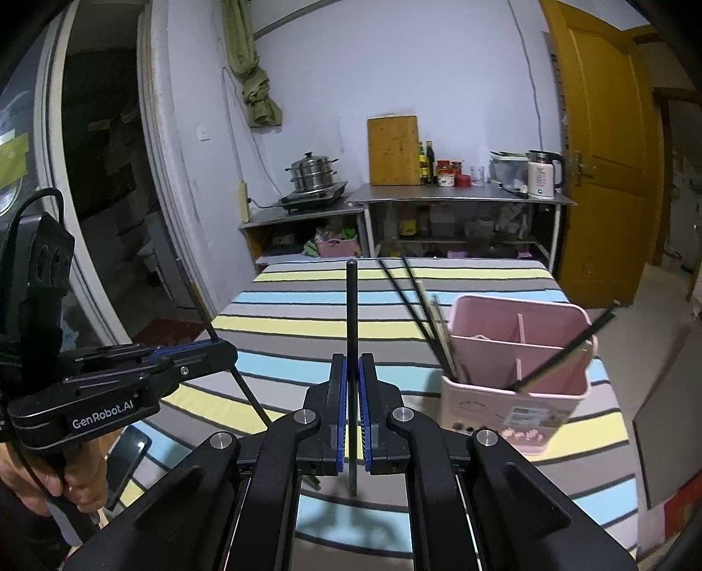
depth order the pink holder @ (518, 352) vs pixel (477, 205) - farther: pixel (477, 205)
pixel (215, 255) observed depth: 1.30 m
sensor-to-pixel (463, 199) distance: 1.09 m
pixel (465, 271) or pixel (277, 83) in front: pixel (465, 271)
distance from camera to pixel (462, 345): 0.23 m
pixel (128, 256) z distance from camera: 2.51 m
pixel (128, 256) distance from the pink holder @ (518, 352): 3.74 m
